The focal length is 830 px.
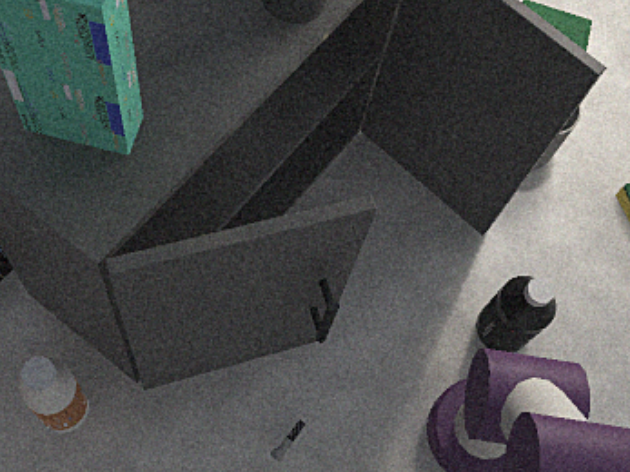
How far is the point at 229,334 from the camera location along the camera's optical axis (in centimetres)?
86.3

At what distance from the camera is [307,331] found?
0.95m

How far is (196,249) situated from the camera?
640mm

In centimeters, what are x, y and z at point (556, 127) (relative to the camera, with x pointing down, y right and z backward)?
(-11.0, 24.6, -84.1)

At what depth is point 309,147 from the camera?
1098 millimetres

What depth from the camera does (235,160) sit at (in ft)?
2.88

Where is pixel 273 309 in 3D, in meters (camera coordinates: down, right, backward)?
(0.073, -0.041, -0.831)

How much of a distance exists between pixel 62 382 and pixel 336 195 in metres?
0.43

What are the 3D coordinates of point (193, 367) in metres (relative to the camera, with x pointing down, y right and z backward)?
(0.146, -0.135, -0.934)

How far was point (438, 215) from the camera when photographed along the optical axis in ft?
3.58

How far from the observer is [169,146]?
67.4 cm

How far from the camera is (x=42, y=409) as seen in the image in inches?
32.56

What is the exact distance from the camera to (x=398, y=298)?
1.04 metres
